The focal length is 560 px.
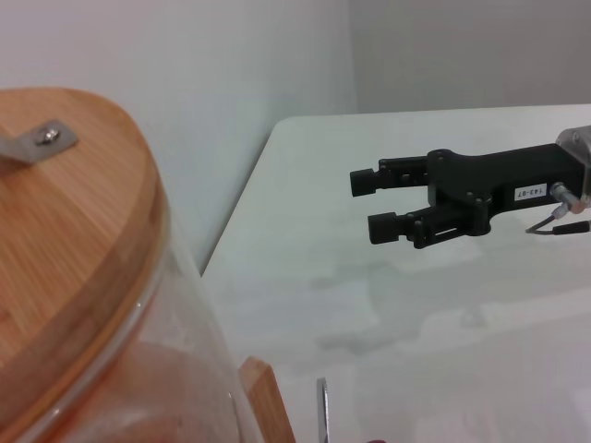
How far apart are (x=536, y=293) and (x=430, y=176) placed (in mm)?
149

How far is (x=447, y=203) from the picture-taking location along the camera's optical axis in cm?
33.6

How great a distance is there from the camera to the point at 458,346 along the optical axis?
1.341ft

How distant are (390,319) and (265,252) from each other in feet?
0.483

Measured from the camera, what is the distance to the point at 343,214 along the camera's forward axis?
0.552 metres

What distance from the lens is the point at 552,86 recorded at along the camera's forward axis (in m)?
0.853

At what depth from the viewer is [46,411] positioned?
0.105 m

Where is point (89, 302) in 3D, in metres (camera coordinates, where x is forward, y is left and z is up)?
(0.111, 0.039, -0.015)

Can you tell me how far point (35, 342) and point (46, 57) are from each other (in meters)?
0.327

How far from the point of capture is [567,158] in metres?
0.356

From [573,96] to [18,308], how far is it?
2.998ft

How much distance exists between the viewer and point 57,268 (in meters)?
0.114

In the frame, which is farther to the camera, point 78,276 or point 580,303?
point 580,303

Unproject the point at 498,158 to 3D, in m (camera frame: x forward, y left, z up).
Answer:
(0.362, -0.134, 0.042)

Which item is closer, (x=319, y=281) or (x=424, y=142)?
(x=319, y=281)

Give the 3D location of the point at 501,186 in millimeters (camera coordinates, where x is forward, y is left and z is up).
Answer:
(342, -129, 22)

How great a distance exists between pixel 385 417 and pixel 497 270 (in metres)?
0.158

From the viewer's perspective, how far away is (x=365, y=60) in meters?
0.898

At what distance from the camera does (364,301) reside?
0.462m

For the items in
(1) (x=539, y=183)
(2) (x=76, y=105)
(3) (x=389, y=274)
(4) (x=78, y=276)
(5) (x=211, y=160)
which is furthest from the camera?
(5) (x=211, y=160)

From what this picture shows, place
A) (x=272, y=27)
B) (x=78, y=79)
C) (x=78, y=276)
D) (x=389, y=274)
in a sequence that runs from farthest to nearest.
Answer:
(x=272, y=27) → (x=389, y=274) → (x=78, y=79) → (x=78, y=276)

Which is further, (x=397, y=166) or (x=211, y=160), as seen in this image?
(x=211, y=160)

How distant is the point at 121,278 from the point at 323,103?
86.5cm
